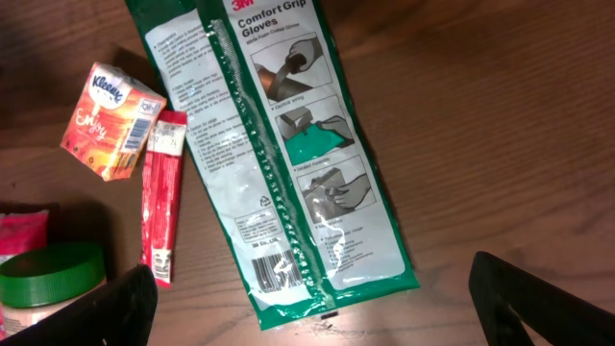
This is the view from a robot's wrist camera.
- A person faces the camera. To push the green lid toward the barcode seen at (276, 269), which way should they slide it, their right or left?
- left
- Mirror the photo across its vertical centre line. From the green lid, which way is the pale green packet seen at (286, 168) now, left or right?
- left
- In a NumPy image array indexed as img[row, col] with row 0 at the top, is the row index of the pale green packet seen at (286, 168) smaller than that of the barcode?
- yes
